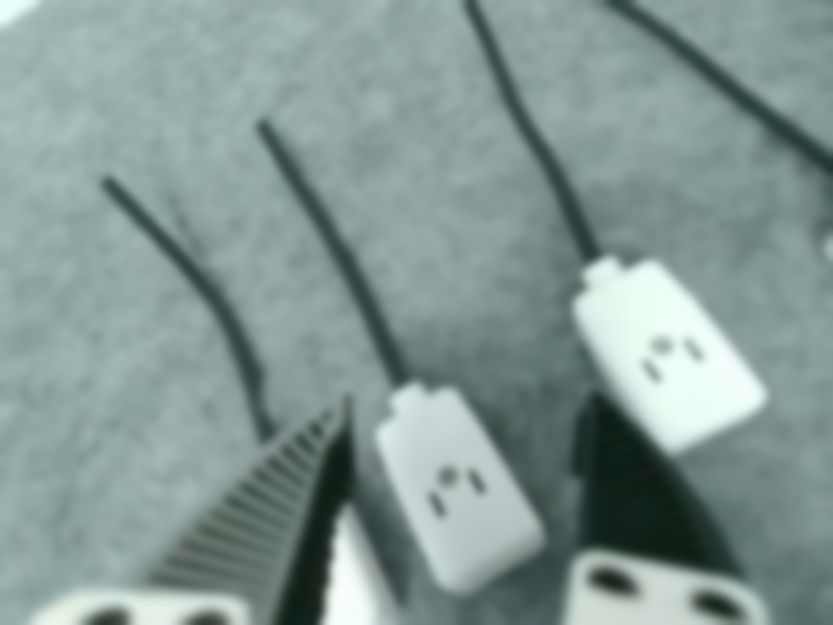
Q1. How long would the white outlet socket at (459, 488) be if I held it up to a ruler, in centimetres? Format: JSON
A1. {"result_cm": 5.8}

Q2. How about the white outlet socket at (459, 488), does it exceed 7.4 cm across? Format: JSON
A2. {"result": false}

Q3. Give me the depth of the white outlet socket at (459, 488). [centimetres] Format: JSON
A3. {"result_cm": 15.7}

